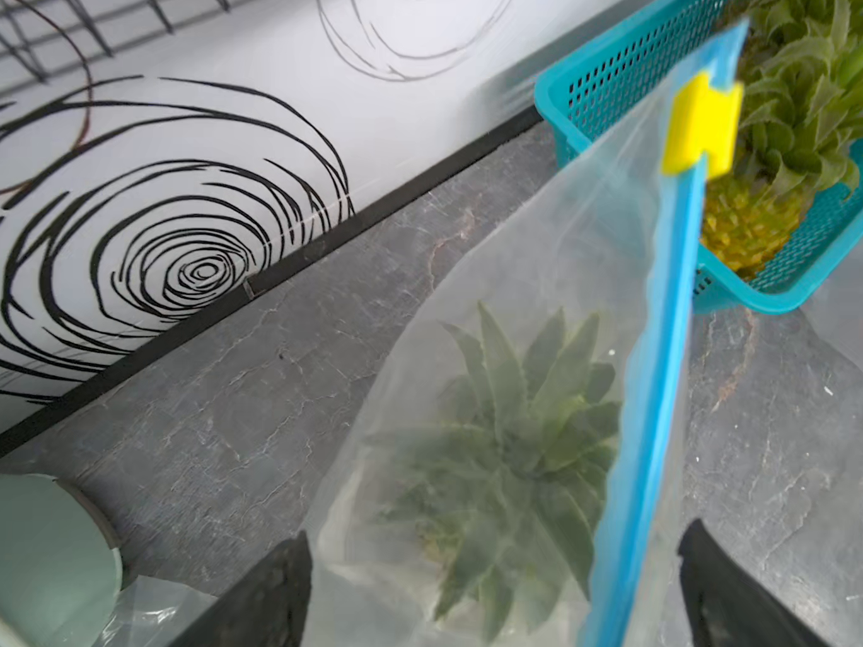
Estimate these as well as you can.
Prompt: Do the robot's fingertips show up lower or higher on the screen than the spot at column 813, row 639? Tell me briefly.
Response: In the photo, the robot's fingertips appear higher than the spot at column 813, row 639.

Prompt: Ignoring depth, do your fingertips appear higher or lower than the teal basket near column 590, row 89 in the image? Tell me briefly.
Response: In the image, the fingertips appear lower than the teal basket near column 590, row 89.

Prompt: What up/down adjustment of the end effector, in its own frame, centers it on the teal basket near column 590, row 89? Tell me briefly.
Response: You'd move 3.5 inches up.

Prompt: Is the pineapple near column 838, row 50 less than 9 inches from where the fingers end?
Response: no

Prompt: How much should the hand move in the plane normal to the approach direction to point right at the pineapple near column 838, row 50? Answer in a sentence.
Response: It's 7.8 inches right and 4.2 inches up in the gripper's frame.

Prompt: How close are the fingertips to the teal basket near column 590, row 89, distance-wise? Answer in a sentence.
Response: The distance separating the teal basket near column 590, row 89 from the fingertips is 16.0 inches.

